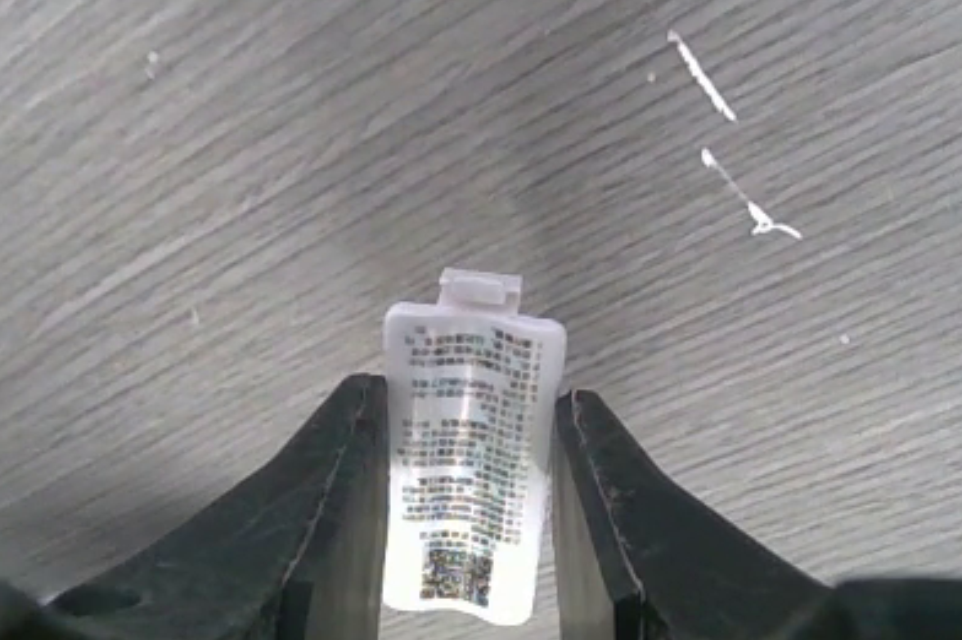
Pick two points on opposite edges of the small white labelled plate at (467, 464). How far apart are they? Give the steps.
True size ≈ 5.2 cm
Edge pixels: (474, 273), (474, 616)
Size in pixels = 616 - 273 = 343 px
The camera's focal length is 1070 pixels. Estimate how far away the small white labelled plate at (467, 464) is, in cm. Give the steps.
Distance = focal length · true size / size in pixels = 1070 · 5.2 / 343 = 16.2 cm
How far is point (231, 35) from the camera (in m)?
0.18
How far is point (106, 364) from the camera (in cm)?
21.6
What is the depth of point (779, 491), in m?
0.19
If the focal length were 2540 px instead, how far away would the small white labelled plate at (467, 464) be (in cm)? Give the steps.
Distance = focal length · true size / size in pixels = 2540 · 5.2 / 343 = 38.5 cm
